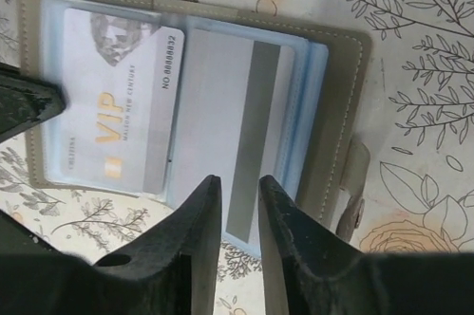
Compared with the credit card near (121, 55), is the card holder near (325, 166) down or up in the picture?
Down.
which direction does the card holder near (325, 166) need to be dragged to reach the credit card, right or left?
Left.
Hey, can you tell me if the credit card is narrower than 2.8 centimeters?
No.
